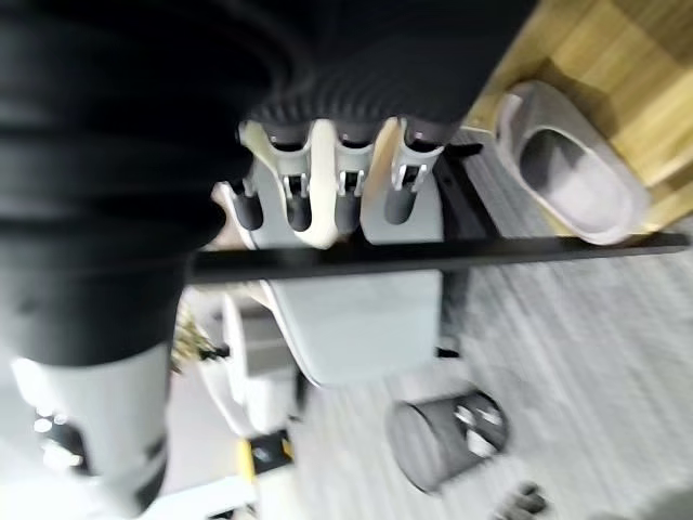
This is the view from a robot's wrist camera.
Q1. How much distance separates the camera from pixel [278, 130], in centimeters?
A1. About 11.7 cm.

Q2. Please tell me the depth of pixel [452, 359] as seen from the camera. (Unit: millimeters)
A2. I'd say 1083 mm.

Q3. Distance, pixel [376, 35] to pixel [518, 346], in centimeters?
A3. It's about 97.7 cm.

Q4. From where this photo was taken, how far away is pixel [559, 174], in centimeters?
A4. It's 44.2 cm away.

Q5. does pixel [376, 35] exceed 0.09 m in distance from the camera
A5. Nope

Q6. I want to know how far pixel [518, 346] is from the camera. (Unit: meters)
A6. Approximately 0.887 m.

